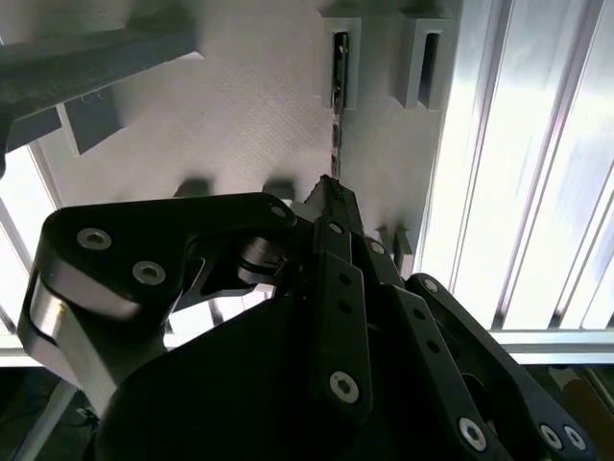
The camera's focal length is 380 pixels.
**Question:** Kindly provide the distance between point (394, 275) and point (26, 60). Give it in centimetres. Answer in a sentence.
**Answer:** Between point (394, 275) and point (26, 60), the distance is 10.6 cm.

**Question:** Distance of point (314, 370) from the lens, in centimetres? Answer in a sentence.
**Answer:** The distance between the lens and point (314, 370) is 6.6 cm.

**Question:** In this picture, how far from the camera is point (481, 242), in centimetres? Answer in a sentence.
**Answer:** Seen from the camera, point (481, 242) lies at a depth of 22.9 cm.

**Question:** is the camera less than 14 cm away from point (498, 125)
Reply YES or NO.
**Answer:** NO.

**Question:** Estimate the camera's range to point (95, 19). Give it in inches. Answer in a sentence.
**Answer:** The camera sees point (95, 19) at a depth of 6.6 in.

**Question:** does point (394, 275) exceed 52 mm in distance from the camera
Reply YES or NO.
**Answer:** YES.

